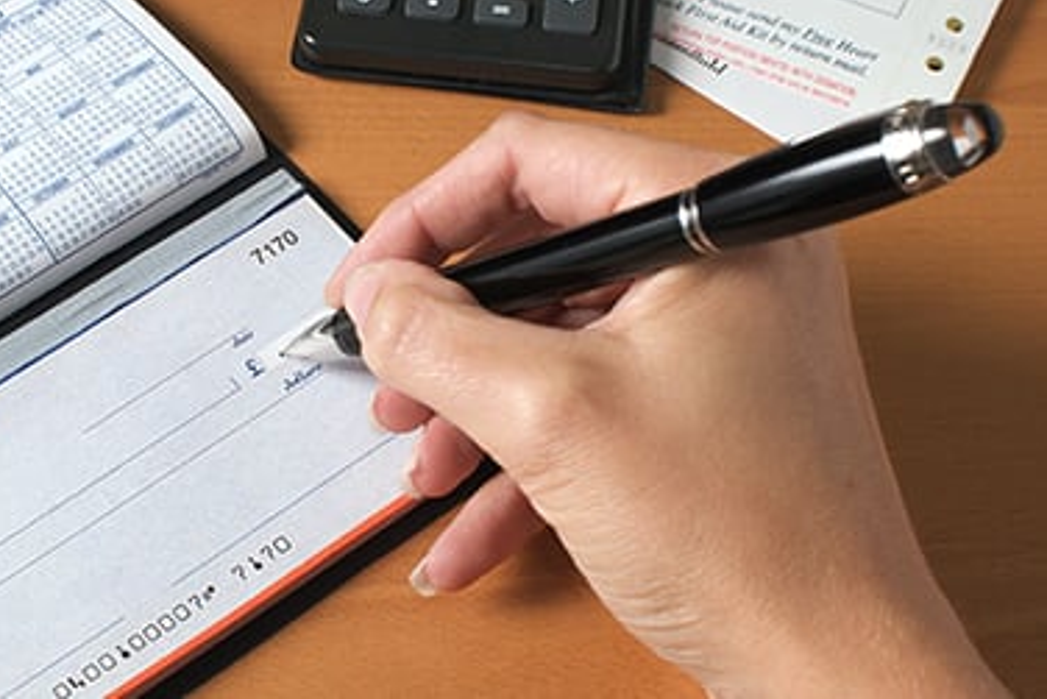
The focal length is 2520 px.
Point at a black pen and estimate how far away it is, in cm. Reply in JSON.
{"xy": [722, 213], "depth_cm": 45.1}
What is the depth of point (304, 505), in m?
0.521
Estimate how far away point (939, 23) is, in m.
0.598
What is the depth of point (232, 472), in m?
0.525
